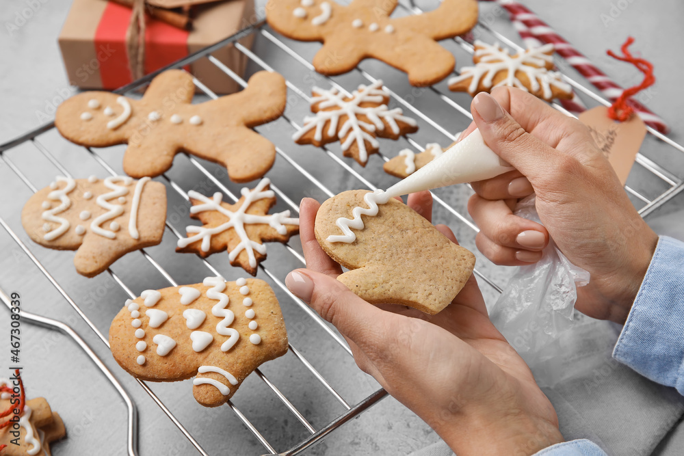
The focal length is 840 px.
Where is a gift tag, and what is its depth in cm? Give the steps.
Position in the image: (615, 138)
Endpoints: (594, 108), (633, 163)
Apparent size = √((633 - 594)² + (163 - 108)²) = 67 px
Physical size ≈ 3.8 cm
Depth = focal length × physical size / apparent size = 840 × 3.8 / 67 = 47.6 cm
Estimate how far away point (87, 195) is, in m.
0.45
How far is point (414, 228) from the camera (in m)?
0.39
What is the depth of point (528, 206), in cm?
40.9
